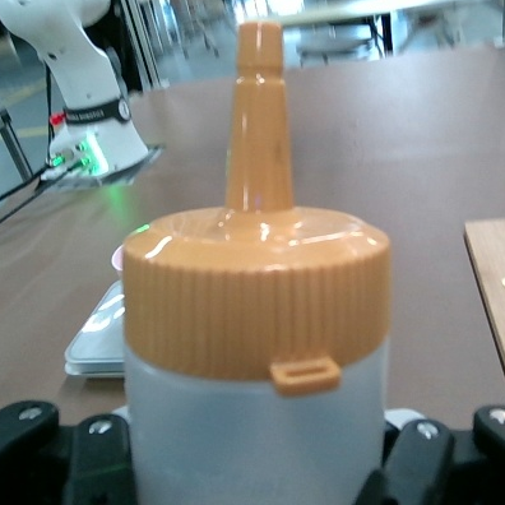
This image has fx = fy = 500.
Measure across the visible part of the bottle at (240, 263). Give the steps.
Real size ≈ 4.9 cm
Opposite edges: (124, 263), (389, 263)
Apparent size = 389 − 124 = 265 px
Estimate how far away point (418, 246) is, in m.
0.67
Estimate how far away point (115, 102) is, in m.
1.02
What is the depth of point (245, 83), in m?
0.10
